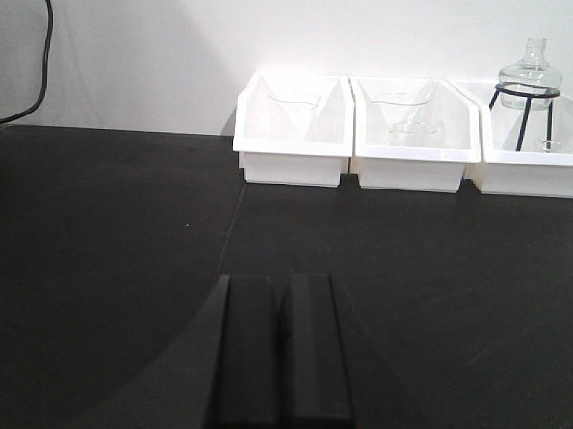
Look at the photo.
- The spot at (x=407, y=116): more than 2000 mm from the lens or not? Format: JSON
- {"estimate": false}
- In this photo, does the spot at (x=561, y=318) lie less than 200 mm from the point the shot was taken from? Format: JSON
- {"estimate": false}
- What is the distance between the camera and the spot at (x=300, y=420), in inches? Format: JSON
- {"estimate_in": 2.9}
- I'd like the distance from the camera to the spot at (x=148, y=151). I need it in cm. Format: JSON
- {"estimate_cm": 74.7}
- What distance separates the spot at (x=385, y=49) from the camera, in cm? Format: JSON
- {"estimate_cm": 76.1}
